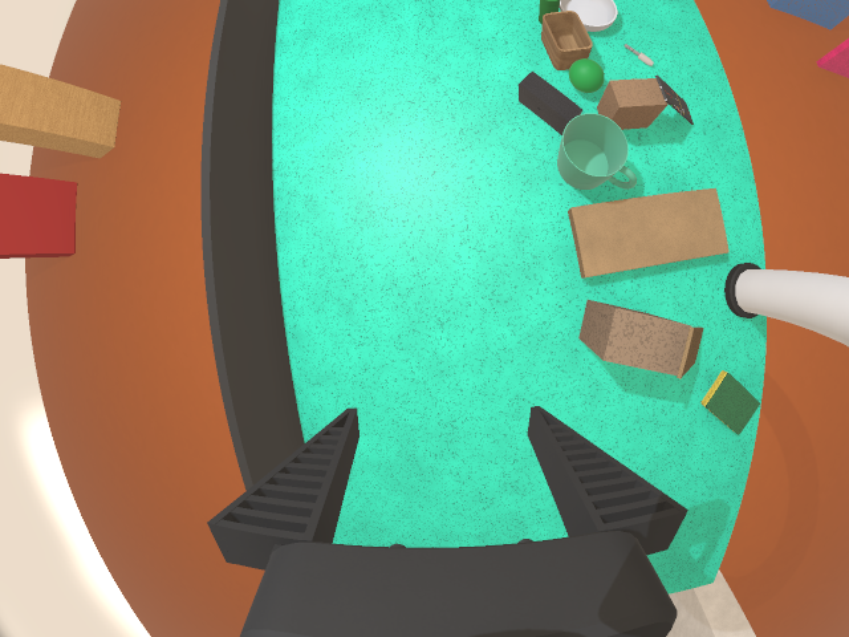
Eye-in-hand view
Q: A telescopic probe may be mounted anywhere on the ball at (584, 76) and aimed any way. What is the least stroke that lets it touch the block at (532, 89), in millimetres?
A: 42 mm
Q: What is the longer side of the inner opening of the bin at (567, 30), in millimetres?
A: 75 mm
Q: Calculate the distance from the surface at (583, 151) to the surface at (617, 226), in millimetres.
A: 126 mm
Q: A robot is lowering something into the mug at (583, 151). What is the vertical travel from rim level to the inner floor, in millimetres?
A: 89 mm
